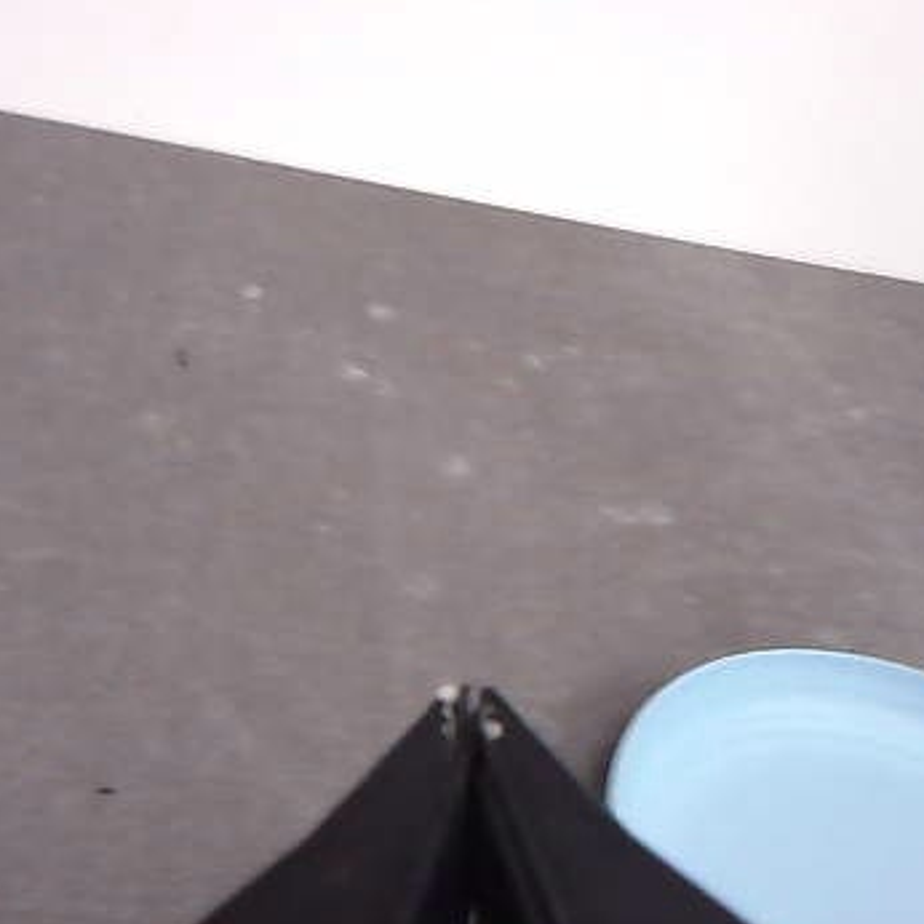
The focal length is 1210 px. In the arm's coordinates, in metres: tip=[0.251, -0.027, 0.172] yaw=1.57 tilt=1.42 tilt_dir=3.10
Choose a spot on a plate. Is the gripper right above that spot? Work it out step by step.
Plate: pixel (901, 815)
Going straight down, the gripper lands: below the picture
Error right in the picture ≈ 0.179 m
Error up in the picture ≈ 0.178 m
Picture right, in the arm's axes = (cos(yaw), sin(yaw)) = (cos(1.57), sin(1.57)) = (0.001, 1.000)
Picture up, in the arm's axes = (-sin(yaw), cos(yaw)) = (-1.000, 0.001)
Move = error right * picture right + error up * picture up = 0.179 * (0.001, 1.000) + 0.178 * (-1.000, 0.001) = (-0.178, 0.179) m
Target = tip + move = (0.251, -0.027) + (-0.178, 0.179) = (0.073, 0.152) m
Length of the move = sqrt((-0.178)^2 + 0.179^2) = 0.252 m
Lined up (within 0.02 m)? 0.252 >= 0.02, so no
